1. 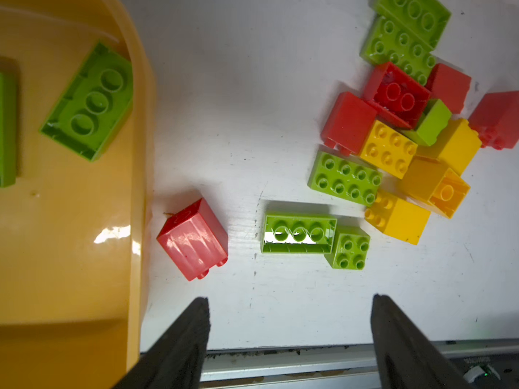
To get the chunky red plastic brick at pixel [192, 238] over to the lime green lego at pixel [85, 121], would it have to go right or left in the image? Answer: Left
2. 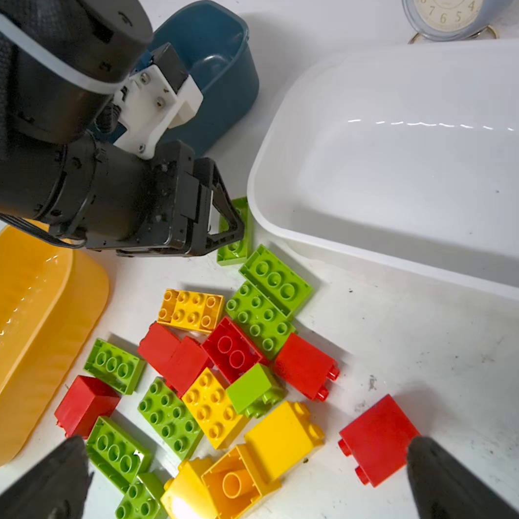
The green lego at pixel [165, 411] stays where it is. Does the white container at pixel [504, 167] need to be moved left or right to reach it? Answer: Left
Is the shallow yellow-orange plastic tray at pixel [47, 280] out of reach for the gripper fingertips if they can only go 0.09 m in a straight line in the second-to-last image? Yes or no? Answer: Yes
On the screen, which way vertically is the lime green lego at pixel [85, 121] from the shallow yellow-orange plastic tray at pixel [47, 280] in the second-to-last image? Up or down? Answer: Up
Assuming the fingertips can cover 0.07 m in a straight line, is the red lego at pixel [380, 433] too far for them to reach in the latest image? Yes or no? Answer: Yes
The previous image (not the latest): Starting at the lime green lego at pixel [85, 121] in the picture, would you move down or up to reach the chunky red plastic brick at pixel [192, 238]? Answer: Down
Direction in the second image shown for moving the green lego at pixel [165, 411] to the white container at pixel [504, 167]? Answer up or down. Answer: Up
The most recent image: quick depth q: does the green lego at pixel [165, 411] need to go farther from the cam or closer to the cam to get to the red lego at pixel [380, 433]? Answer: Closer
